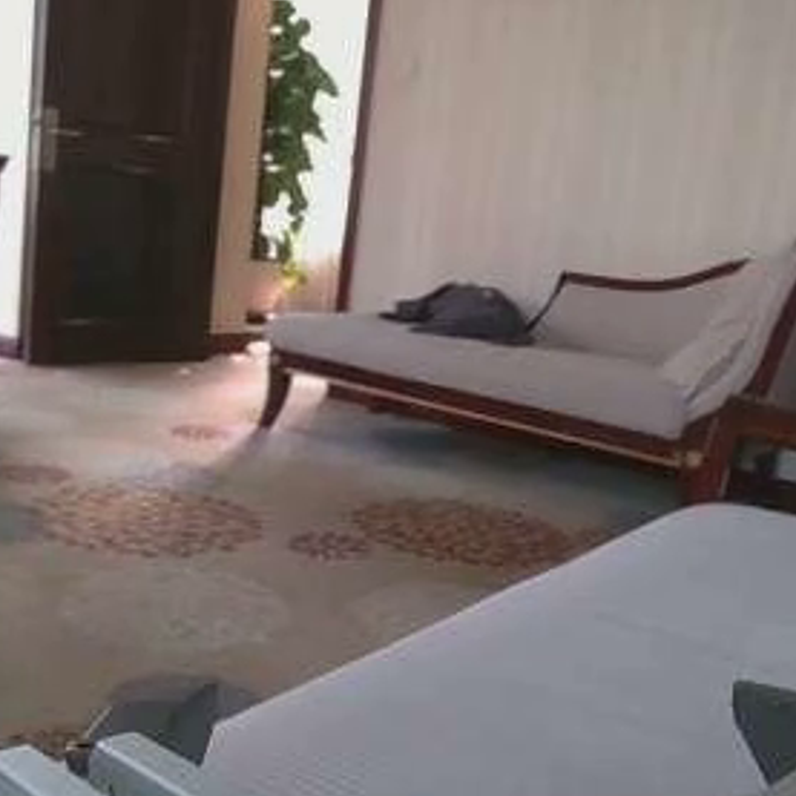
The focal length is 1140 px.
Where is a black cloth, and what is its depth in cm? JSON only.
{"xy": [464, 308], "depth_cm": 386.4}
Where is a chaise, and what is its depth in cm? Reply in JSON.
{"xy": [630, 366], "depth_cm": 345.3}
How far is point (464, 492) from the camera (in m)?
3.331
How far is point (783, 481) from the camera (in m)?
3.485
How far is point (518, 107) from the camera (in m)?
4.062
